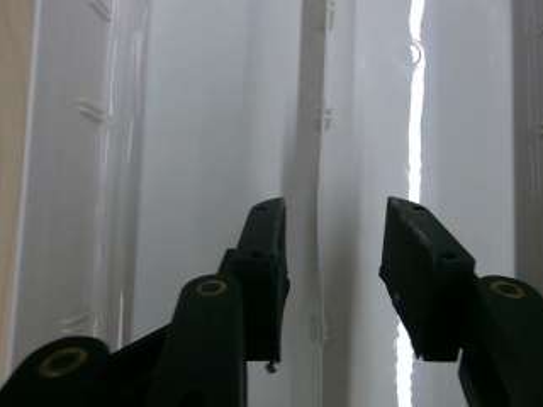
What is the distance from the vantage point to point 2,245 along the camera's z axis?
0.837ft

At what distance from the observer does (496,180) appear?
22.6cm

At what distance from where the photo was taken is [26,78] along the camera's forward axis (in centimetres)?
26.3

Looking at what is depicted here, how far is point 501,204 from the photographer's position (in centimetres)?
22.5

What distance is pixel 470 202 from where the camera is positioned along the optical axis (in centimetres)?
22.5

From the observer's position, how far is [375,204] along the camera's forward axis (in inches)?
8.74

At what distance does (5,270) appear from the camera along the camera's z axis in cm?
25.4

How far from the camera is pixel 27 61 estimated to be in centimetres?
26.4
